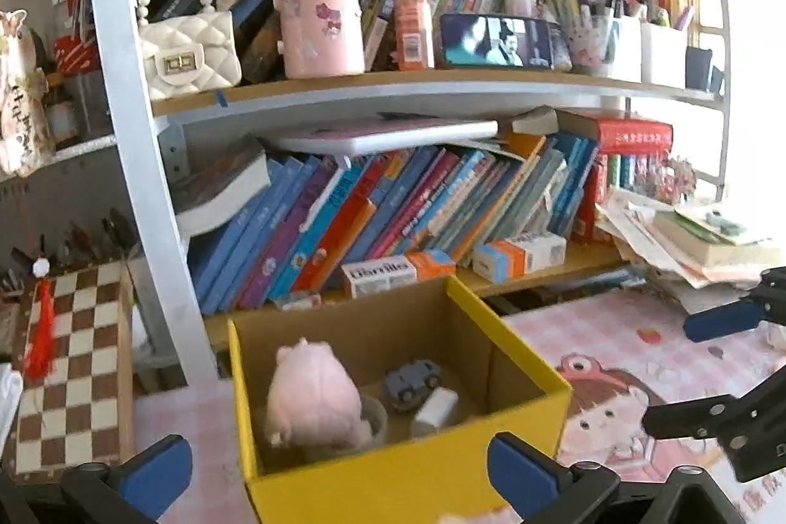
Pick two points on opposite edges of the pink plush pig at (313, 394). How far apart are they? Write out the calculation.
True span ~ 7.4 cm
Edges: (268, 390), (360, 399)
Apparent span = sqrt((360 - 268)**2 + (399 - 390)**2) = 92 px
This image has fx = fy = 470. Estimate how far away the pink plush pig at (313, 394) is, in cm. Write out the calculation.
Depth = focal length * true span / apparent span = 470 * 7.4 / 92 = 37.8 cm
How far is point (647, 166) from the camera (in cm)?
66.4
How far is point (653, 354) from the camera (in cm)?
51.0
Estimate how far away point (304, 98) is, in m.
0.547
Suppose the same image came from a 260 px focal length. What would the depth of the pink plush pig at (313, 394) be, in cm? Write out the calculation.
Depth = focal length * true span / apparent span = 260 * 7.4 / 92 = 20.9 cm
